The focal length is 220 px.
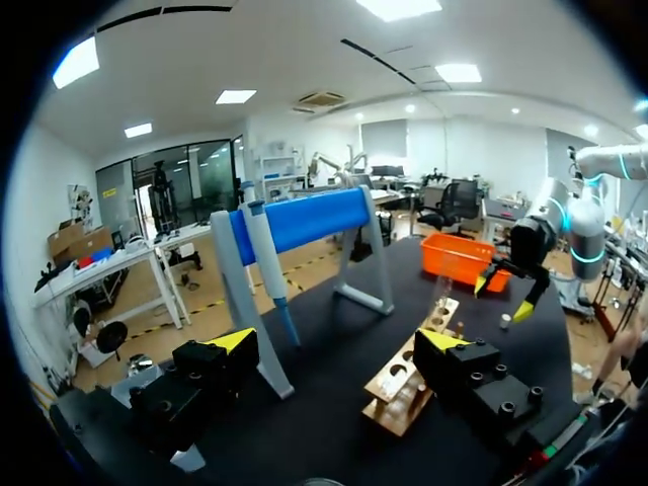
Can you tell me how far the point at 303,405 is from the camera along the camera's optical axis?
0.863 feet

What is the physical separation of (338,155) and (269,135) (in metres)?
2.190

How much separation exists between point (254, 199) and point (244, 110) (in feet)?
15.480

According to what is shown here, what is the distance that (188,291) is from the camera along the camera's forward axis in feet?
6.557

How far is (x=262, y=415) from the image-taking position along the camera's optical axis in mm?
240

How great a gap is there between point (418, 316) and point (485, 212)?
166.5 cm

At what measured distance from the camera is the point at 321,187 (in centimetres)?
350.6

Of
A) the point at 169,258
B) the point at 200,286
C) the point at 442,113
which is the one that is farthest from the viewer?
the point at 442,113

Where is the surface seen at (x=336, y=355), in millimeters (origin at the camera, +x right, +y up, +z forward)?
(3, -185, 360)

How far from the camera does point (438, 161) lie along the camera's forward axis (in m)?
4.514

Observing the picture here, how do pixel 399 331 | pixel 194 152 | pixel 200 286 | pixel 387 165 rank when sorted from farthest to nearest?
pixel 387 165 > pixel 194 152 > pixel 200 286 > pixel 399 331

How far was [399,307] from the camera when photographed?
48.1 cm

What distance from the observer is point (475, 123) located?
344.0cm

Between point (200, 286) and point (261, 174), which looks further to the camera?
point (261, 174)

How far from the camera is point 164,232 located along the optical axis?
58.16 inches

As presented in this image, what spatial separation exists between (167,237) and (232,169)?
4.537 m

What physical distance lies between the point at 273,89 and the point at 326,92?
98.2 centimetres

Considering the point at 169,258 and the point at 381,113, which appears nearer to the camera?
the point at 169,258

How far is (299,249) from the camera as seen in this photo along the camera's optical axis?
296.2 cm

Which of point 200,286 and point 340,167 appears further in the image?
point 340,167

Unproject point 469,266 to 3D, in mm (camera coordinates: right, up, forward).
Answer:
(374, -36, 517)

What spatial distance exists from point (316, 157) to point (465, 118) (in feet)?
12.607

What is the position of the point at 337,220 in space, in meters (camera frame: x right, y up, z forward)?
(0.004, 0.056, 0.355)
